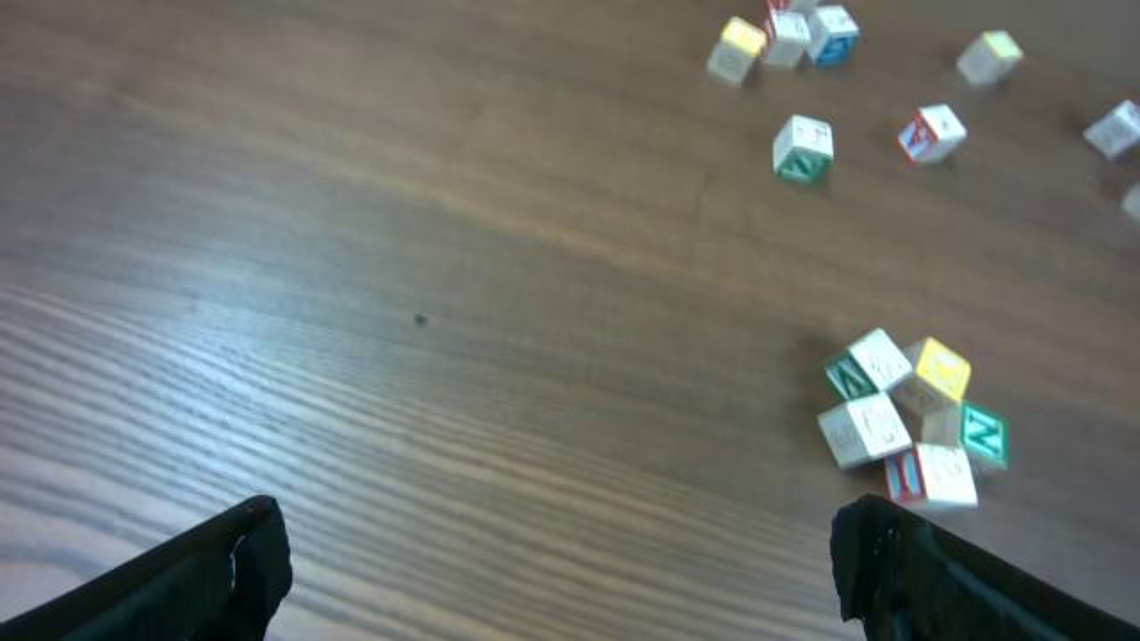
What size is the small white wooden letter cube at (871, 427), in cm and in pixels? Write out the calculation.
Physical size ≈ 4.0 cm
Edge pixels: (829, 443), (901, 417)
Size in the image = √((901 − 829)² + (443 − 417)²) = 77 px
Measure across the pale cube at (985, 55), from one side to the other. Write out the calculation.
Physical size ≈ 4.2 cm
Edge pixels: (973, 43), (1006, 75)
Size in the image = √((1006 − 973)² + (75 − 43)²) = 46 px
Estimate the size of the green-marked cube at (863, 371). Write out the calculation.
Physical size ≈ 4.1 cm
Edge pixels: (837, 389), (898, 349)
Size in the image = √((898 − 837)² + (389 − 349)²) = 73 px
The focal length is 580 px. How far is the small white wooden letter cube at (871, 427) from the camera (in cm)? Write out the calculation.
Distance = focal length × physical size / size in the image = 580 × 4.0 / 77 = 30.1 cm
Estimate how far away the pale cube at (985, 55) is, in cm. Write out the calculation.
Distance = focal length × physical size / size in the image = 580 × 4.2 / 46 = 53.0 cm
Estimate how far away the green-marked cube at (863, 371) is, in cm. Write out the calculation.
Distance = focal length × physical size / size in the image = 580 × 4.1 / 73 = 32.6 cm
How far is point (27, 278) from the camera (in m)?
0.288
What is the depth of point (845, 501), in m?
0.320
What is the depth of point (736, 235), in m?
0.388
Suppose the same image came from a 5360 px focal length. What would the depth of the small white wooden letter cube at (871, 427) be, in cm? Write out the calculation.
Distance = focal length × physical size / size in the image = 5360 × 4.0 / 77 = 278.4 cm
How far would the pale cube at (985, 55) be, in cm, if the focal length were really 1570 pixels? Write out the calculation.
Distance = focal length × physical size / size in the image = 1570 × 4.2 / 46 = 143.3 cm
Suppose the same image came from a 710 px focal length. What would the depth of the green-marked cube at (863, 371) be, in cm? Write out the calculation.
Distance = focal length × physical size / size in the image = 710 × 4.1 / 73 = 39.9 cm
